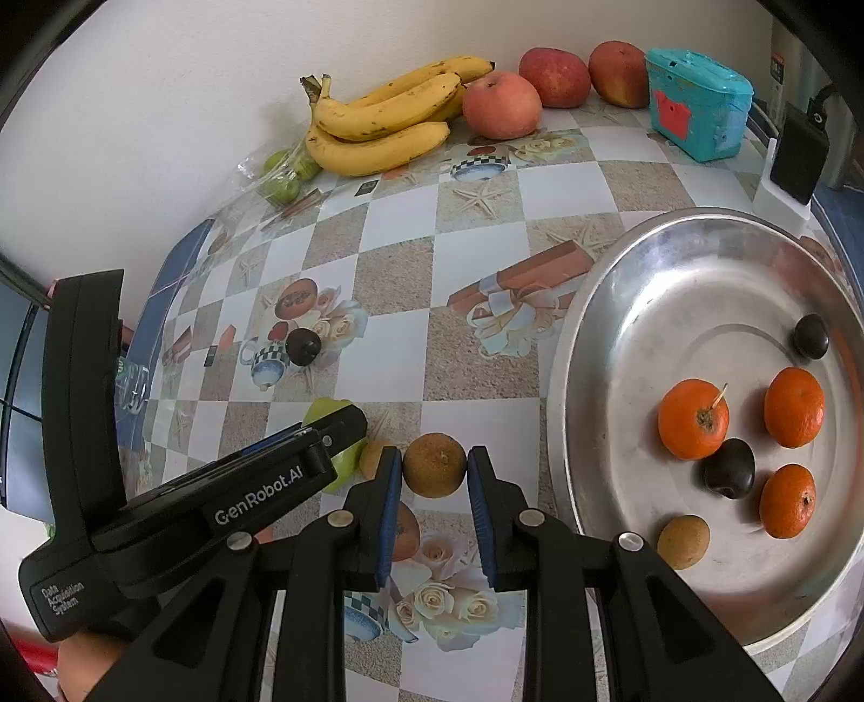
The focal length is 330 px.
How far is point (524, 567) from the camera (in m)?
0.067
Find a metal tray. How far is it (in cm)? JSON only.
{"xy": [700, 293], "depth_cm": 13.9}
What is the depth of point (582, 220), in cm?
18.5
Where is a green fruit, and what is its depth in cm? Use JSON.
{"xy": [346, 461], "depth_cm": 16.9}
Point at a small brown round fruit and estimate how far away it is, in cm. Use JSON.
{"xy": [433, 464], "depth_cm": 11.5}
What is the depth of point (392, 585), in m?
0.156
